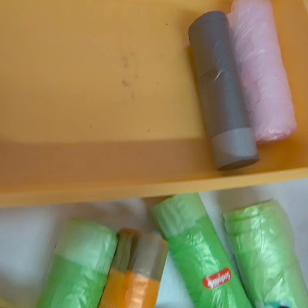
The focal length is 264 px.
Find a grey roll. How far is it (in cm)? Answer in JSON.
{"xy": [220, 87], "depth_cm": 25.6}
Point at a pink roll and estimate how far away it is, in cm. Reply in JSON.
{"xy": [264, 69], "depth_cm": 26.8}
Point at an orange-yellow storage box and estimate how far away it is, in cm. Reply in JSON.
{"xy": [44, 87], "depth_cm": 25.1}
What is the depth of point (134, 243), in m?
0.200
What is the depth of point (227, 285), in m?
0.209
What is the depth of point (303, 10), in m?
0.269
